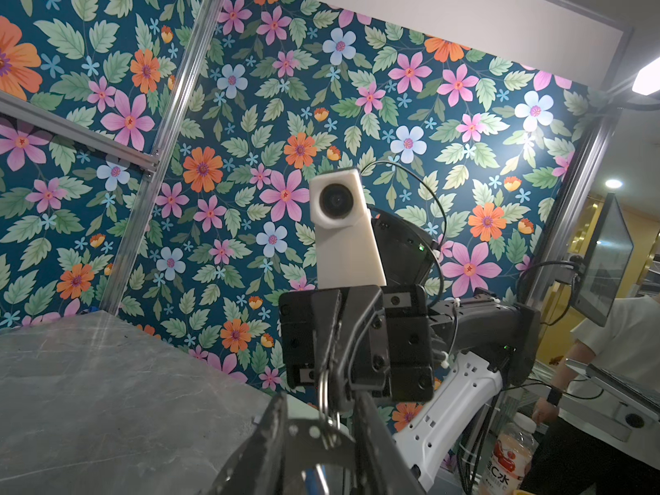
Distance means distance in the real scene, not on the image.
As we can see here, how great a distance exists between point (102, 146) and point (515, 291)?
0.998 metres

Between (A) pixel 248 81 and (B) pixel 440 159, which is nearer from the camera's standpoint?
(B) pixel 440 159

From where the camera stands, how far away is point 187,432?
48.2 cm

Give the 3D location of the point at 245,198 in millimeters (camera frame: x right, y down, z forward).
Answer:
(-235, -126, 756)

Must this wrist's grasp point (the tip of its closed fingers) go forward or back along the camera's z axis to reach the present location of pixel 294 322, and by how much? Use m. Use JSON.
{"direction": "forward", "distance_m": 0.100}

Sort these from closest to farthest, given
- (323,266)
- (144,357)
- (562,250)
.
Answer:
(323,266) → (144,357) → (562,250)

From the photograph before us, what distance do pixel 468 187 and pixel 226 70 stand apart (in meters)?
0.709

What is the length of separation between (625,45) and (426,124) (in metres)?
0.551

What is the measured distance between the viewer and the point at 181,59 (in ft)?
2.422

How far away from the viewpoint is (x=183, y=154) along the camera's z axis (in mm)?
774

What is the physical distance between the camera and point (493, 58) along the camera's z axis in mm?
689

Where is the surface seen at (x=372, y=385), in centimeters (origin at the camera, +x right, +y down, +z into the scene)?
(2.4, 7.4, 15.9)

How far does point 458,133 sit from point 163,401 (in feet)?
2.820

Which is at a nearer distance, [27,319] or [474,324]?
[474,324]

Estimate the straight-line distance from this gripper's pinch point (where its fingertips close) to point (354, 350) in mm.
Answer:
43

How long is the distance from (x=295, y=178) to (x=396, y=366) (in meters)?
0.630

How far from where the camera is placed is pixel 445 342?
31.1 centimetres

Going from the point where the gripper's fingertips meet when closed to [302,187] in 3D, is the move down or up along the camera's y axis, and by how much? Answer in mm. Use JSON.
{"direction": "up", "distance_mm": 201}

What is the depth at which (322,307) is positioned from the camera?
0.165m

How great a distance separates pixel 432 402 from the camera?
1.399 feet

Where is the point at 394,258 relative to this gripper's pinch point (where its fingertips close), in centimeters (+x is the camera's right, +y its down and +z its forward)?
(6.3, -4.2, 16.6)

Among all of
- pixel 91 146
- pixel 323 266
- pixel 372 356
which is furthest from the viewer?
pixel 91 146

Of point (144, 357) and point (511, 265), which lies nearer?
point (144, 357)

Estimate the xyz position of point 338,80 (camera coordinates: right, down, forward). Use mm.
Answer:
(19, -409, 729)

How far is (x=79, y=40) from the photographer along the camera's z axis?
50.3 centimetres

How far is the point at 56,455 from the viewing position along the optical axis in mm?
362

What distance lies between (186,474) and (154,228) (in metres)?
0.597
